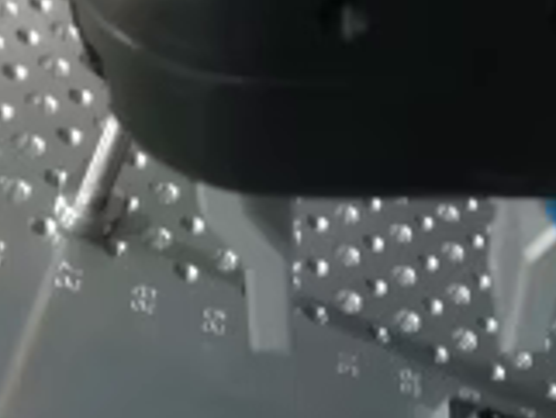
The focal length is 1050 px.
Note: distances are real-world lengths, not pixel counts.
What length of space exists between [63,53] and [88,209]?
0.244 ft

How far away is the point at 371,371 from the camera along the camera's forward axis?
0.960ft

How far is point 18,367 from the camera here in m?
0.245

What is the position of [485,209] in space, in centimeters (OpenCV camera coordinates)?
(7.5, 0.0, 37.5)

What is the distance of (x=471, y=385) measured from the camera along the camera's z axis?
30.6 cm

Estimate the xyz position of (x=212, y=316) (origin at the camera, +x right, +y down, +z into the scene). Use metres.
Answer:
(-0.018, 0.029, 0.283)

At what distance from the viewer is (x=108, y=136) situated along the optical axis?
27.2 centimetres

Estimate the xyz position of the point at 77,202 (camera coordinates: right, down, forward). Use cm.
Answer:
(-5.4, -0.2, 28.5)

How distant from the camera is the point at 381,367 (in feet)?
0.968

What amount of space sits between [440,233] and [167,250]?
0.105 metres

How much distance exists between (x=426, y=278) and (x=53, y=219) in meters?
0.120

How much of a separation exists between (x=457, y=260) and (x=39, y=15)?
0.158 meters

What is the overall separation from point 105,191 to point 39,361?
0.176ft

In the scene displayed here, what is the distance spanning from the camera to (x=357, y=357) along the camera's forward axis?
0.965 feet

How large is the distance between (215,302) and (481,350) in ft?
0.288

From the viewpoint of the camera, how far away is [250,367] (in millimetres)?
275

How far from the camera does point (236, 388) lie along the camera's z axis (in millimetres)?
267

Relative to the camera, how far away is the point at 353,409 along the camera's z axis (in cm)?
27.9
